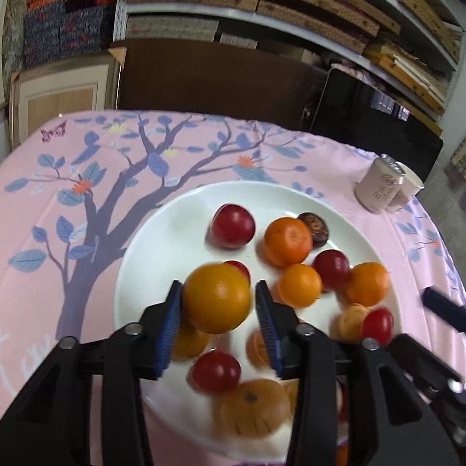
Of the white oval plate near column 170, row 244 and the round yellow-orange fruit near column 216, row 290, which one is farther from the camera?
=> the white oval plate
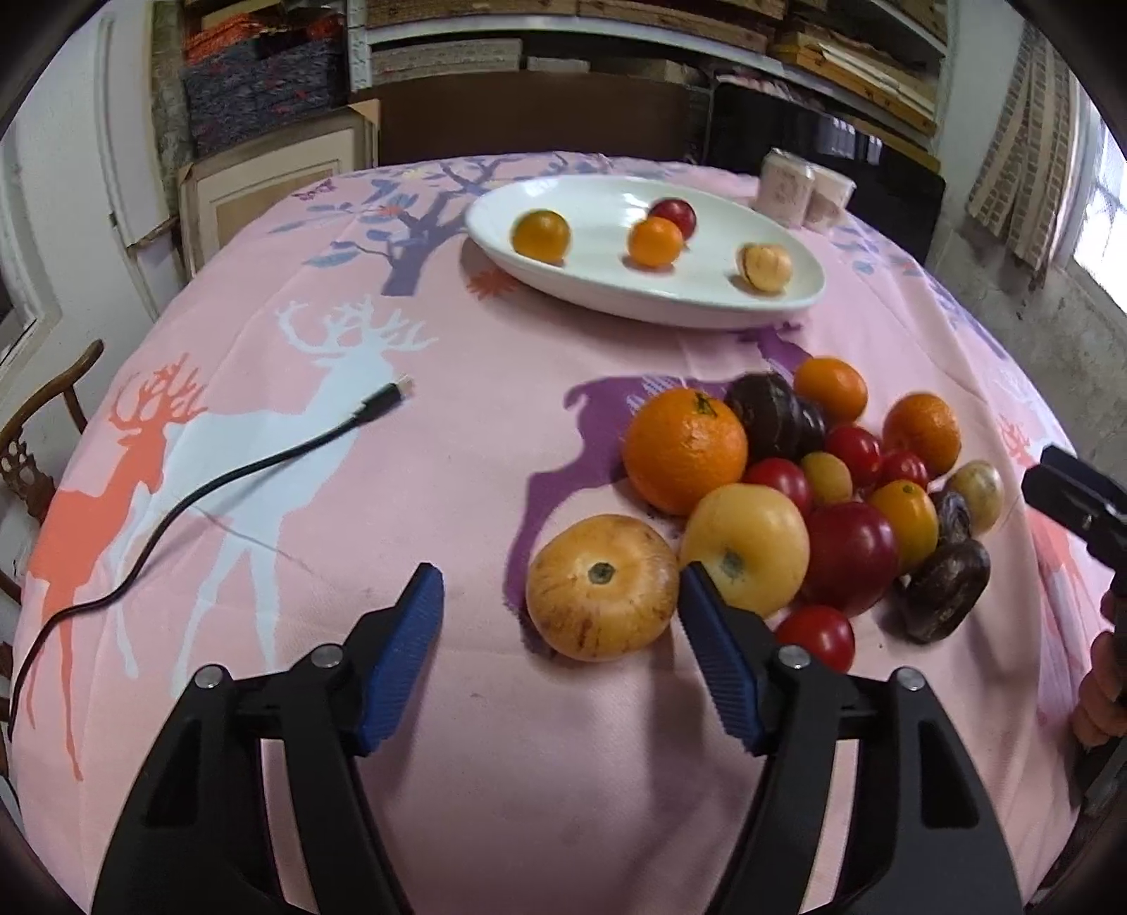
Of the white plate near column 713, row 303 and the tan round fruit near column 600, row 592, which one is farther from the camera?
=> the white plate
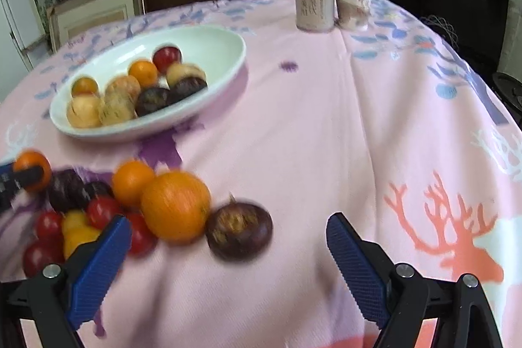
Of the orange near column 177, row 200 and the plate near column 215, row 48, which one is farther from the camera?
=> the plate
